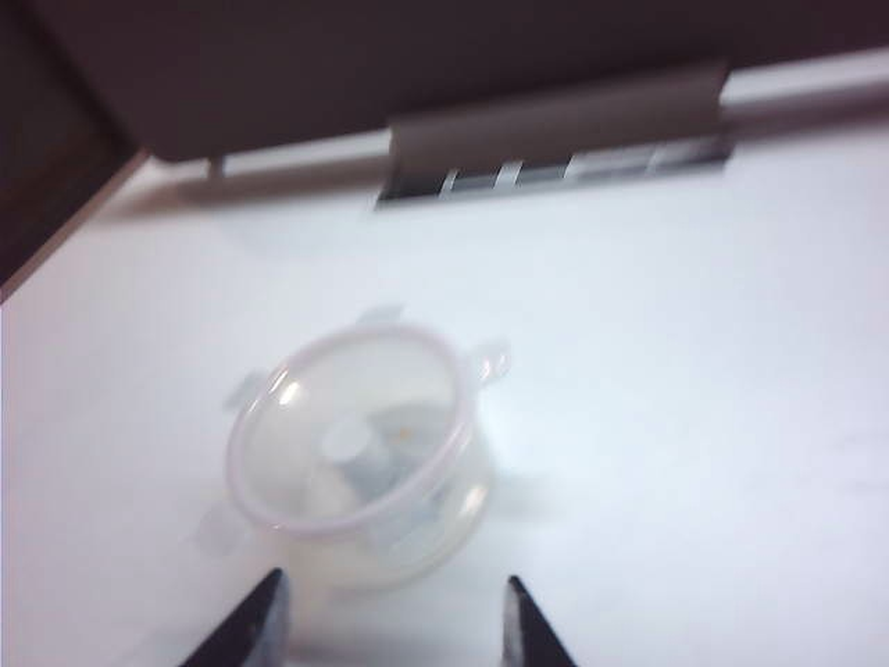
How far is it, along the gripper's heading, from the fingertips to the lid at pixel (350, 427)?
241mm ahead.

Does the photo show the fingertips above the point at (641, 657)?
Yes.

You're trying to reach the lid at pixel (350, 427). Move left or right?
Left, judging by the image.

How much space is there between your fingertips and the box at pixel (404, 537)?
Roughly 320mm.

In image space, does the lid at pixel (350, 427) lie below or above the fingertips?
The lid at pixel (350, 427) appears above the fingertips in the photo.

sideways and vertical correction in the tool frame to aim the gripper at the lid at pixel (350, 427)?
Move 60mm left and 175mm down.

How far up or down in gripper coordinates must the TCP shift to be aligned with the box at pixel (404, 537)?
You'd move 239mm down.

